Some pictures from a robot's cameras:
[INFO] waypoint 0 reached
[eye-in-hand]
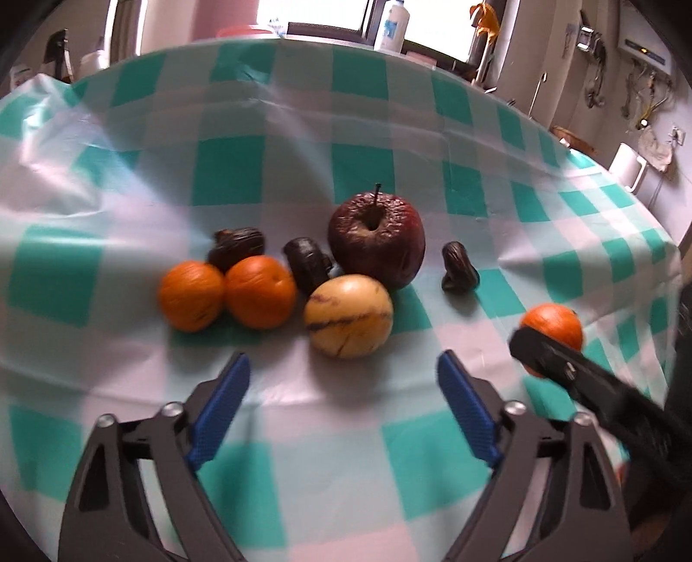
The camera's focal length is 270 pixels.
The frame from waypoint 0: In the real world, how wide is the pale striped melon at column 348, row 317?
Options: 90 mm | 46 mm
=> 46 mm
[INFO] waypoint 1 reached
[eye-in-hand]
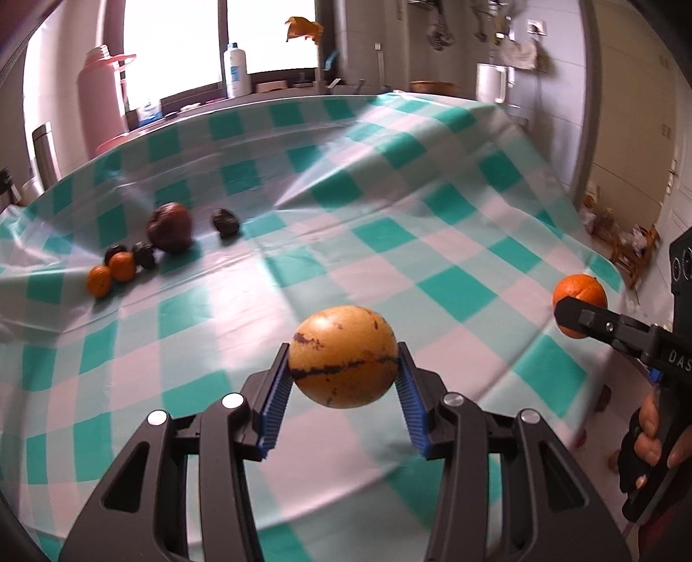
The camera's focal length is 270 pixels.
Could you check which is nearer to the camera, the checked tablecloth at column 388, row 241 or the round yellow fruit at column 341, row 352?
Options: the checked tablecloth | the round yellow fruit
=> the round yellow fruit
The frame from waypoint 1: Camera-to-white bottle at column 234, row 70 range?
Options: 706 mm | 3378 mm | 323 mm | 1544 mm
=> 706 mm
